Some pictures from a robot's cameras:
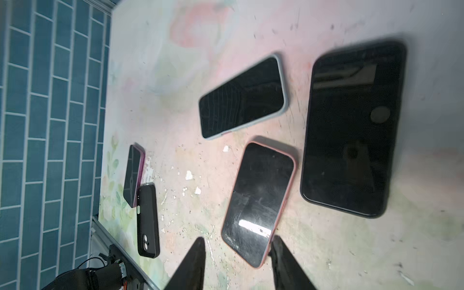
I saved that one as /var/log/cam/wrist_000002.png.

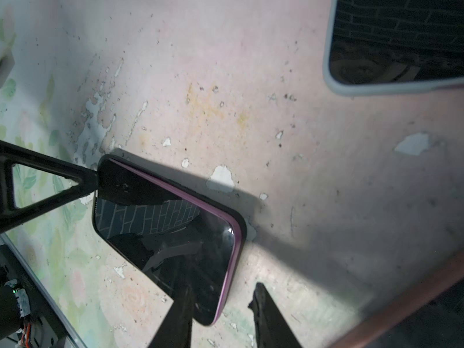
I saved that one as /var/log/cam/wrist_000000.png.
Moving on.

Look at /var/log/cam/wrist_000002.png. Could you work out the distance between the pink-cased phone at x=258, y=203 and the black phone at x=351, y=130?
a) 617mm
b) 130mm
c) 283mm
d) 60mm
b
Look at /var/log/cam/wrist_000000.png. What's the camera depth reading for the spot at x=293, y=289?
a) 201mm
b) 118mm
b
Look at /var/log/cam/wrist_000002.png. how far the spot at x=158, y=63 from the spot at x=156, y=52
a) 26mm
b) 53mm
a
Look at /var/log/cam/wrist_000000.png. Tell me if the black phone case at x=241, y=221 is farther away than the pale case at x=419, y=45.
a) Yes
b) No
a
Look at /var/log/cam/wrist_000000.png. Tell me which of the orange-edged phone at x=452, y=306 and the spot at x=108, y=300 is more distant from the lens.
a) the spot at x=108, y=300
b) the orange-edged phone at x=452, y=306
a
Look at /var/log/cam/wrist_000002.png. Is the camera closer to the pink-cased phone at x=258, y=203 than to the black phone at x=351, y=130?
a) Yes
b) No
b
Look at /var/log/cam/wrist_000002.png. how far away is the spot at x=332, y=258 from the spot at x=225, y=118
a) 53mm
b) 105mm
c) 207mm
c
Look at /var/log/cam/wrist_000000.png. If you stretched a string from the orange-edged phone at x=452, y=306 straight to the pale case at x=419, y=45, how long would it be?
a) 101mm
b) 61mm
a
